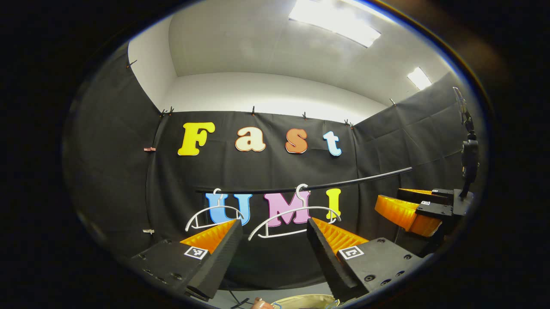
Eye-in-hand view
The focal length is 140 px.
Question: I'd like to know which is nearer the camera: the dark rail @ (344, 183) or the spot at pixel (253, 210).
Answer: the dark rail @ (344, 183)

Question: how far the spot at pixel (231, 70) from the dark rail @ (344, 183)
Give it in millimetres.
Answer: 2728 millimetres

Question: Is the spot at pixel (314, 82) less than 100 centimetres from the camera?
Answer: no

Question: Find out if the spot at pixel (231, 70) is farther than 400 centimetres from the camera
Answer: no

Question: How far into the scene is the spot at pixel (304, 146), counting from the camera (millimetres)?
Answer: 1138 millimetres

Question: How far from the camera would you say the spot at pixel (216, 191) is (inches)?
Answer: 22.2 inches

